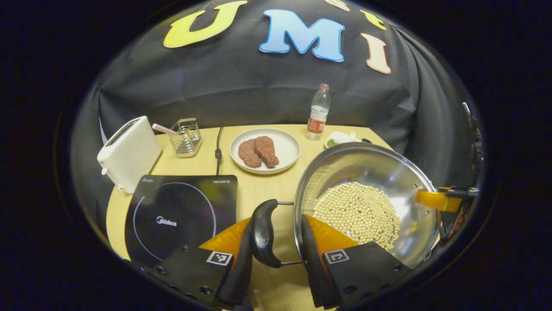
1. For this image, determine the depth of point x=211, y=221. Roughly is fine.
approximately 198 mm
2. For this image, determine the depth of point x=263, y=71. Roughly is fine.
approximately 423 mm
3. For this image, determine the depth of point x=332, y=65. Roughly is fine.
approximately 416 mm
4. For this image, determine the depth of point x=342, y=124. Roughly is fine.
approximately 635 mm
